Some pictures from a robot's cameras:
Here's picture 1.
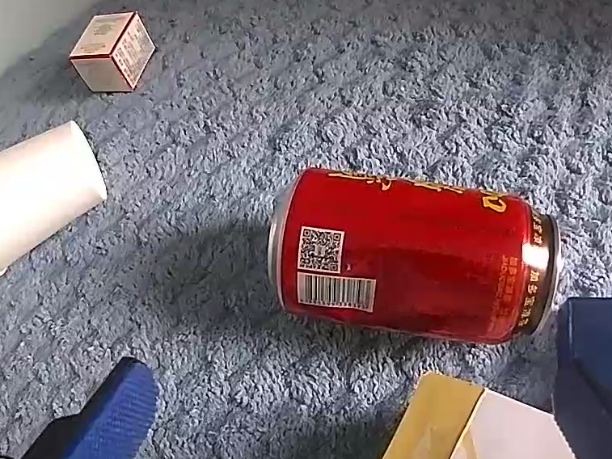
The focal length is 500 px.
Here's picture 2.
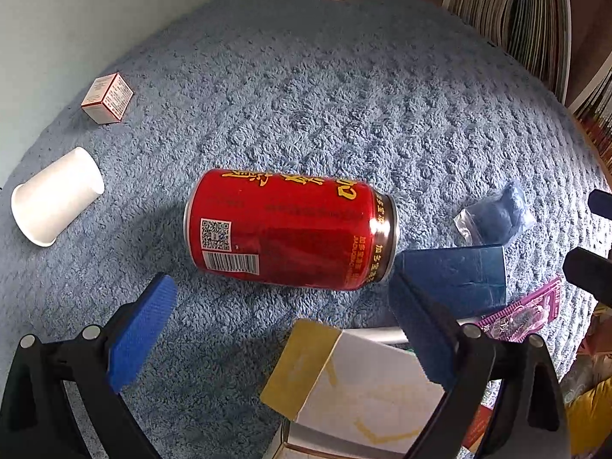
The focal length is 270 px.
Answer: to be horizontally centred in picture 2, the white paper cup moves right.
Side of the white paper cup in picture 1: left.
